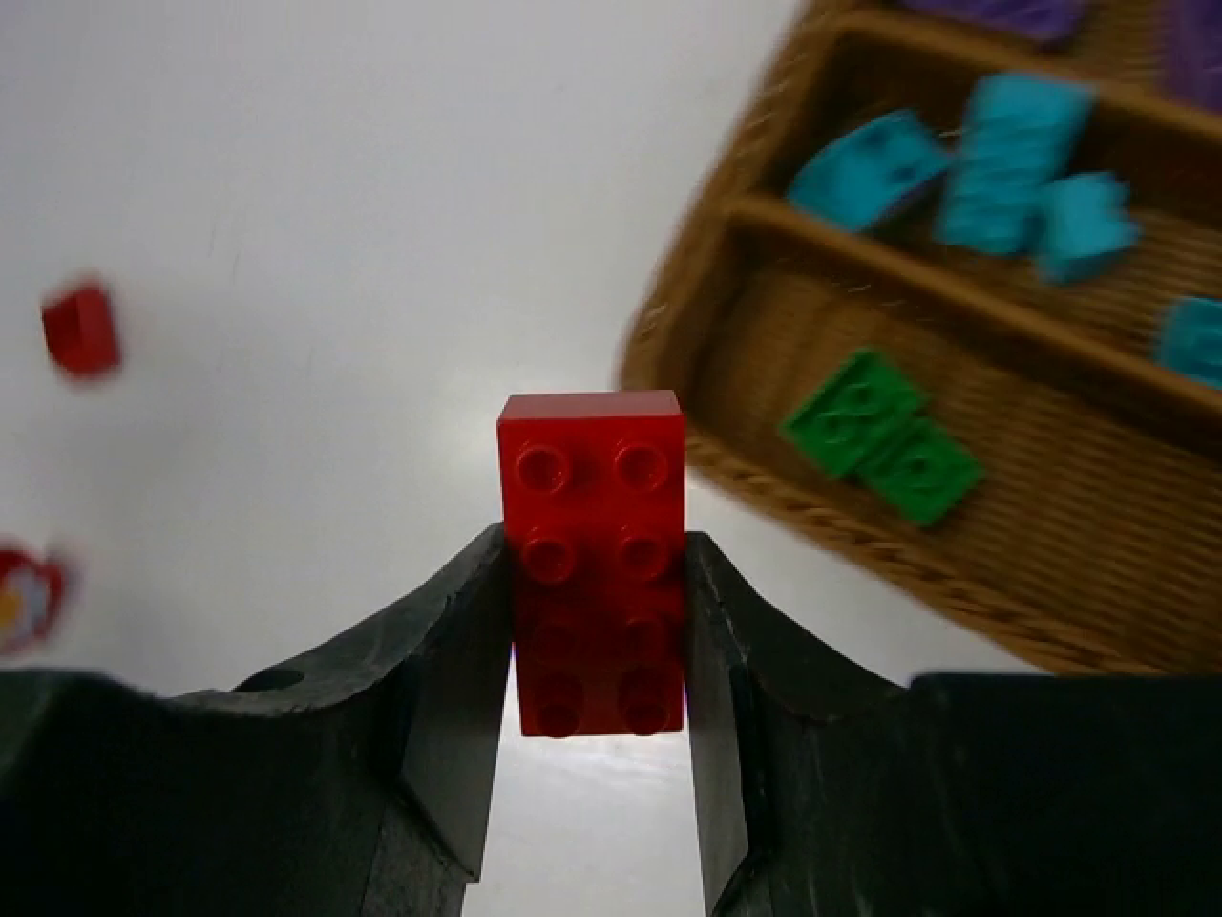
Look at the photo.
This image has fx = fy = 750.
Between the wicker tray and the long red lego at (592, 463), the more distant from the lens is the wicker tray.
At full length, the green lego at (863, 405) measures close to 0.048 m.
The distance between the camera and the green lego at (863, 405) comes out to 0.300 m.
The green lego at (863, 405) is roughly 0.034 m across.
